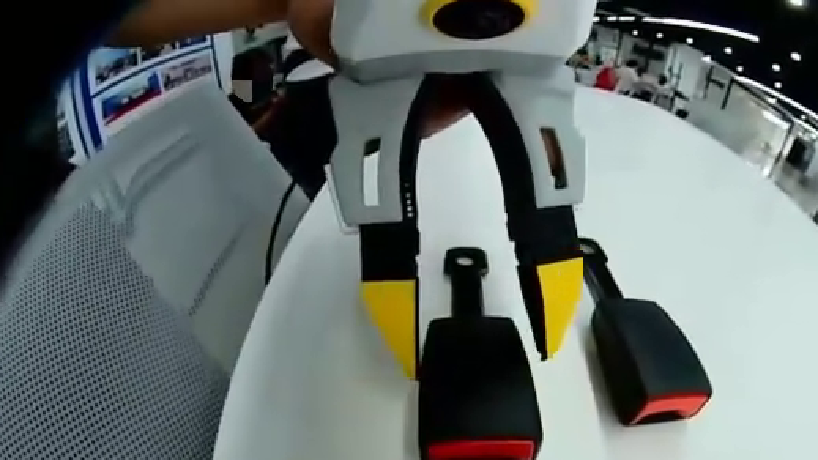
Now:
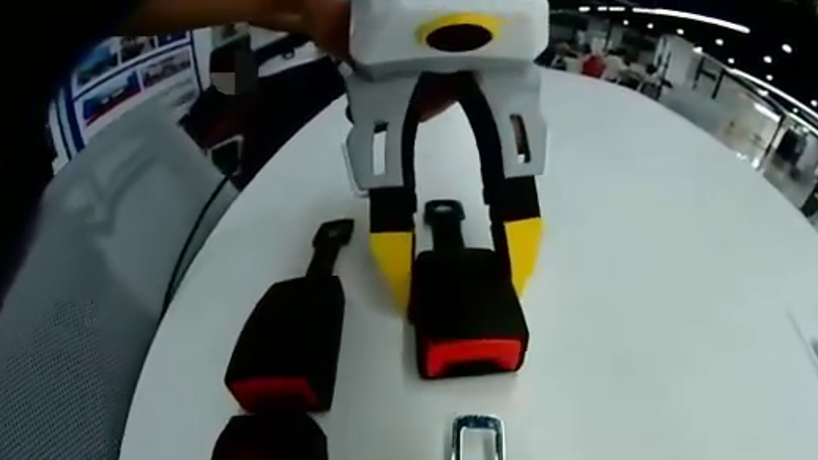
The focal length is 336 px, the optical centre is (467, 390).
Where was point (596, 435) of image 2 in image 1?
out of view
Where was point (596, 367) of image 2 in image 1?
[724, 411]
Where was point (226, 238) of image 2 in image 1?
[314, 250]
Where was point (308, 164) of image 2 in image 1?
hidden
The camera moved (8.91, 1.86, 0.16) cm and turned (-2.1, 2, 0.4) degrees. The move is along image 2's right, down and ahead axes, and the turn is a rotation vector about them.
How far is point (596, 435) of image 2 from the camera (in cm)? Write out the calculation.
Same point in image 1: out of view, so can't triangulate
Depth ≈ 15.7 cm
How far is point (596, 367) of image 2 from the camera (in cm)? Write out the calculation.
Same point in image 1: (724, 411)
Lens distortion: too large to triangulate
Depth ≈ 17.5 cm
